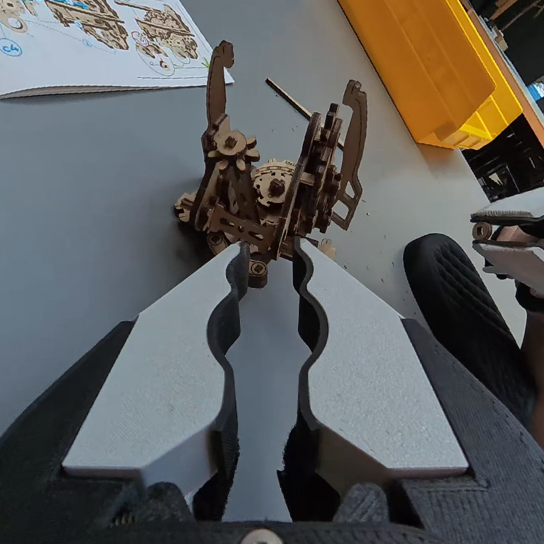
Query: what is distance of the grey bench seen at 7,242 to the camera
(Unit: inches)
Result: 5.0 inches
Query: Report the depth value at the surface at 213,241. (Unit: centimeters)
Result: 17.1 centimeters
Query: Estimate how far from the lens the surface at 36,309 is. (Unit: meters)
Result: 0.125 meters
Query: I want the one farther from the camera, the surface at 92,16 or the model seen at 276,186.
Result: The surface at 92,16
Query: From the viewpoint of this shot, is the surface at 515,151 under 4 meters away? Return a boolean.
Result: True
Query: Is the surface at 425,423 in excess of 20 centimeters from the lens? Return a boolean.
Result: False
